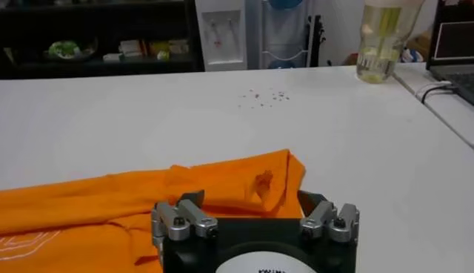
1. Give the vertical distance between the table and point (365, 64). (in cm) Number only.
4.3
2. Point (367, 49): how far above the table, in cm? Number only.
7.5
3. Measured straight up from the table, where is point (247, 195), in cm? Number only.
1.8
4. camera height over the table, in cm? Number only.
26.7
